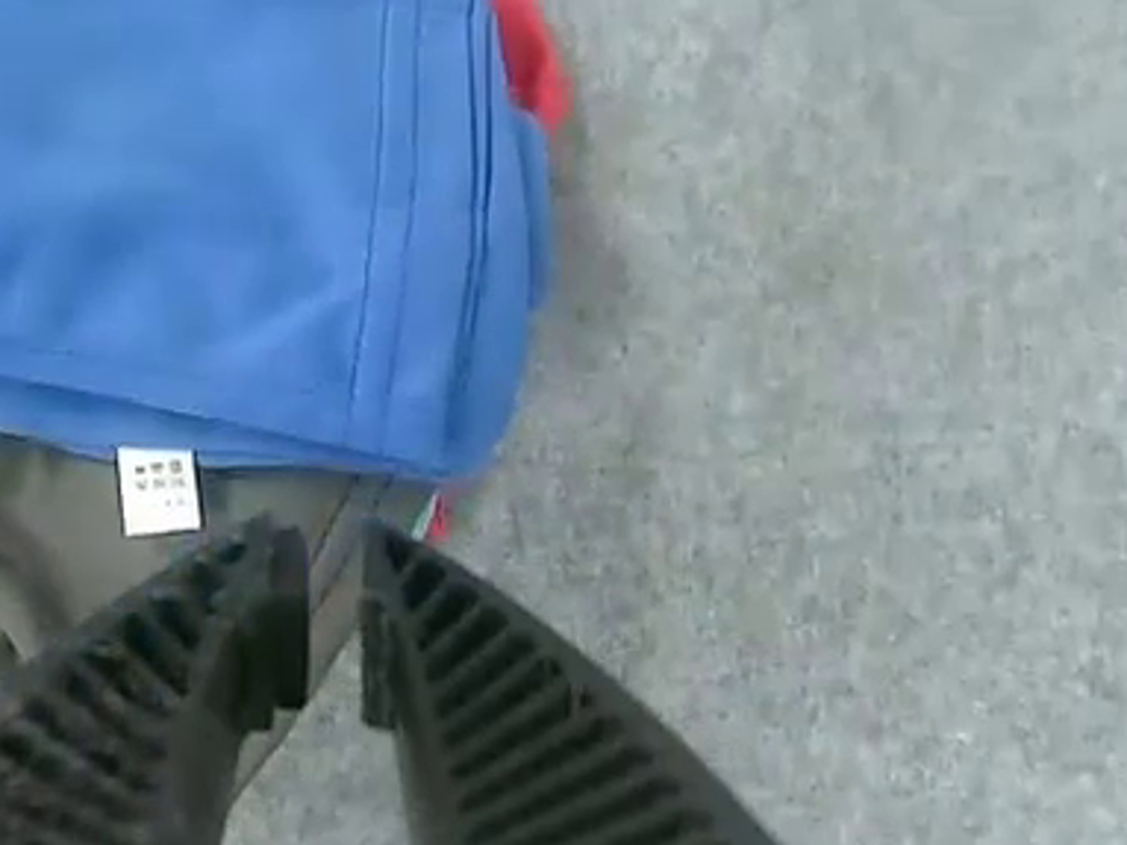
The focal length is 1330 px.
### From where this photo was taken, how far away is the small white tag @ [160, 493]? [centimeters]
Around 25.2 centimeters

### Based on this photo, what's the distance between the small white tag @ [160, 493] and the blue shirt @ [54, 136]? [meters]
Around 0.070 meters

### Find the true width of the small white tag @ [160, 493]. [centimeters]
Around 1.5 centimeters

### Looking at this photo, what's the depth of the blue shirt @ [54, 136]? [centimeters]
Around 25.0 centimeters

